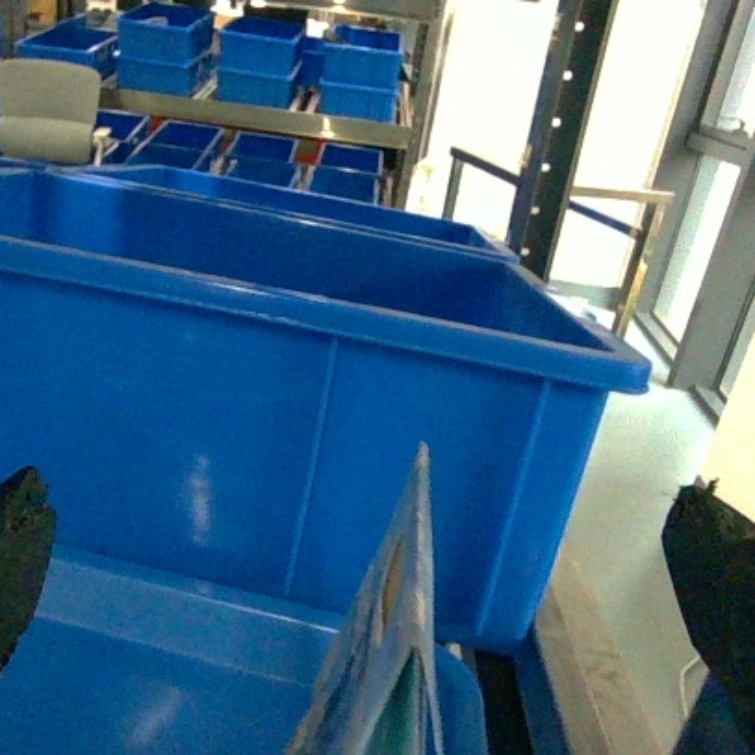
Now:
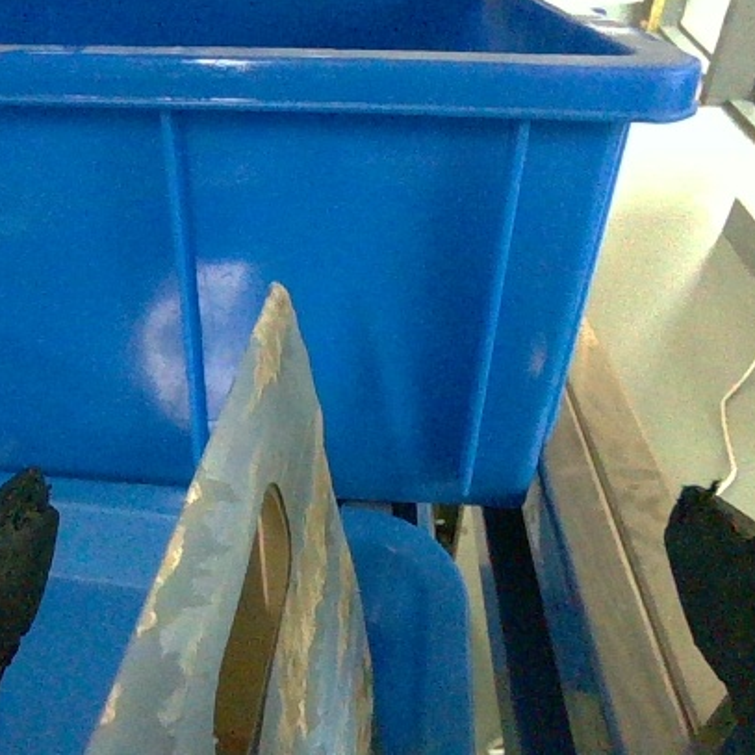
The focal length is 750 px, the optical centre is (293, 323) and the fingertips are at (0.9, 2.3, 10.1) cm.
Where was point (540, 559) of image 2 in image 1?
[529, 695]
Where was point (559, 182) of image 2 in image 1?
[562, 422]
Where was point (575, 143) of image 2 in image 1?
[575, 398]
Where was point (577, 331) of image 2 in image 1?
[563, 535]
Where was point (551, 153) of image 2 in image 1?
[559, 401]
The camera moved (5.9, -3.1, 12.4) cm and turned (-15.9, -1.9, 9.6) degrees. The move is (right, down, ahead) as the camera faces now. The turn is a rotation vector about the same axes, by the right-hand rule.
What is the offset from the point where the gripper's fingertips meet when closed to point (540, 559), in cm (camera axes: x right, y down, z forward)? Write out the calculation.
Match in image 1: (529, 695)
Lens distortion: small
Corrected for the turn = (529, 695) rotated by (15.9, 1.9, -9.6) degrees = (574, 424)
Shift in y = 424 - 559 = -135 px
Pixels from centre = 424 - 323 = 101 px
Depth = (focal length * move down - pixels from centre * move ahead) / shift = (750 * (-3.1) - 101 * 12.4) / (-135) = (-2325 - 1252.4) / (-135) = -3577.4 / (-135) = 26.5 cm
Right of the camera = (x - centre x) * depth / focal length = (540 - 293) * 26.5 / 750 = 8.7 cm
Down from the camera = (y - centre y) * depth / focal length = (559 - 323) * 26.5 / 750 = 8.3 cm
Offset = (right, down, depth) - fingertips = (8.7, 8.3, 26.5) - (0.9, 2.3, 10.1) = (7.8, 6.0, 16.4) cm
If I closed now, would that point be between the fingertips? no
